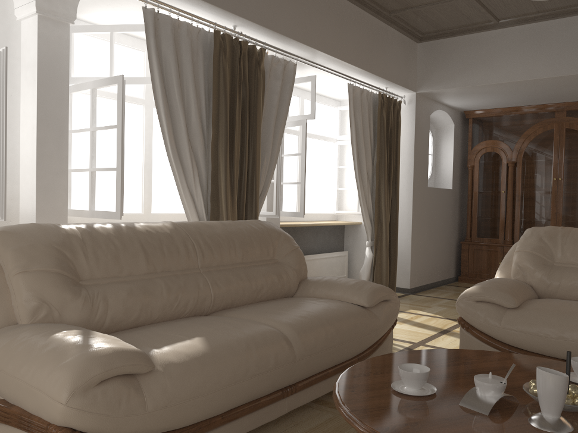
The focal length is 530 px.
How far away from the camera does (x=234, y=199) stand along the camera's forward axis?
12.4 ft

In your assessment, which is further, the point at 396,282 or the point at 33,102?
the point at 396,282

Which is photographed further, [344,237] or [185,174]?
[344,237]

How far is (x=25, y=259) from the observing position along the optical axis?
2018 mm

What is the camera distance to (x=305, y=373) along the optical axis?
2.35 m

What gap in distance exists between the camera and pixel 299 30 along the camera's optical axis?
4.23 m

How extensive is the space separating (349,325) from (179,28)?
7.35 ft

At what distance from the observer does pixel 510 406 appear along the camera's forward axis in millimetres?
1642

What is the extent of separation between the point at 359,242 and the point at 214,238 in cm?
385

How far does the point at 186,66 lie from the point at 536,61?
141 inches

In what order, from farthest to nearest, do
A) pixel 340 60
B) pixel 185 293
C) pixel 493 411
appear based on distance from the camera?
pixel 340 60
pixel 185 293
pixel 493 411

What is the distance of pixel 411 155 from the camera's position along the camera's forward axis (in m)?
6.03

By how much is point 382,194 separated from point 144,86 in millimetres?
2639

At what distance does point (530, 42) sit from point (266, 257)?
12.7 feet

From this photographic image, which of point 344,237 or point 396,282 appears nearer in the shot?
point 396,282

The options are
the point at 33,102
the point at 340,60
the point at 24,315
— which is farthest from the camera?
the point at 340,60

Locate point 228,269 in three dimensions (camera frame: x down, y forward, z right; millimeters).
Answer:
(283, 2802, -319)

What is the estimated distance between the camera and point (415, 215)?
610 cm

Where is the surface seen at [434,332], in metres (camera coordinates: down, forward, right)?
(0.93, 4.24, 1.17)

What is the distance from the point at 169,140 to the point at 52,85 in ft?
2.47

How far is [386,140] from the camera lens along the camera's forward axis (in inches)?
219

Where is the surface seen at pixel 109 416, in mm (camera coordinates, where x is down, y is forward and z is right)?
(590, 1557, -530)

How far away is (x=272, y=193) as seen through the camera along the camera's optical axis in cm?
488
